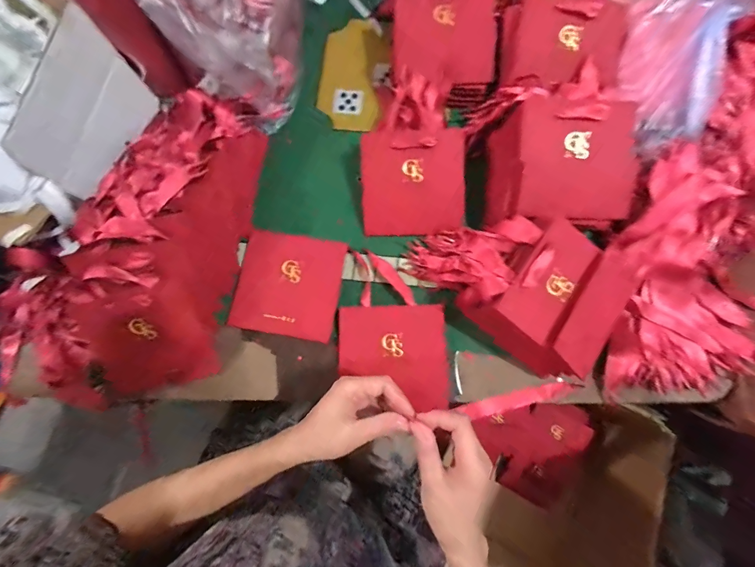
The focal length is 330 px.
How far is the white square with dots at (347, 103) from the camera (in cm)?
54.3
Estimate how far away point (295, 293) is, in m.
0.452
